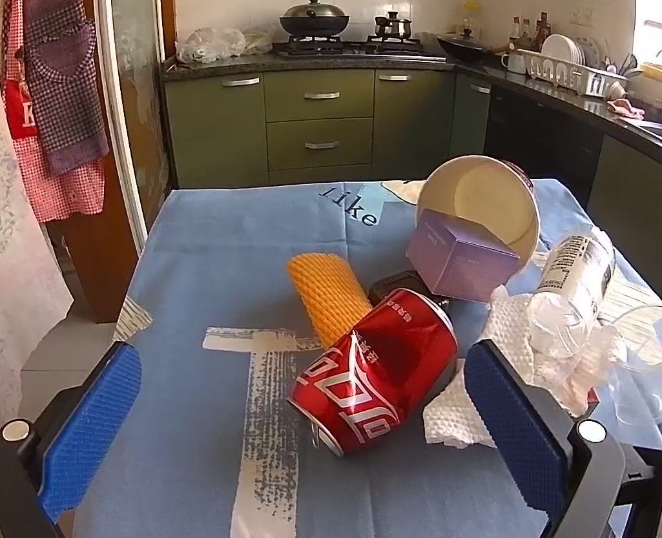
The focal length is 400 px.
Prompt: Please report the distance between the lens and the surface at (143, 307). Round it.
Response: 37 cm.

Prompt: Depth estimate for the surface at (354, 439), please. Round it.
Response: 23 cm.

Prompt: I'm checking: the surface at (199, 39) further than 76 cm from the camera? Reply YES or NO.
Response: YES.

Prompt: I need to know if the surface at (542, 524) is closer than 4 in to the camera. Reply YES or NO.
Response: NO.

